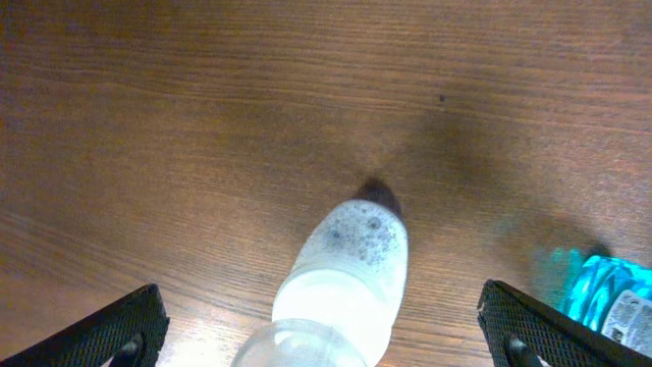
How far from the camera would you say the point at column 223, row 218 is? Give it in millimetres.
255 mm
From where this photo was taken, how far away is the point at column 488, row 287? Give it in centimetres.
9.2 cm
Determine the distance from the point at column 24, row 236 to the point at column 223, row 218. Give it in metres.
0.198 m
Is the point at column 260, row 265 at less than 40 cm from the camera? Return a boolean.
true
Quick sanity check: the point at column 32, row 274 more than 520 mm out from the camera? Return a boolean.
false
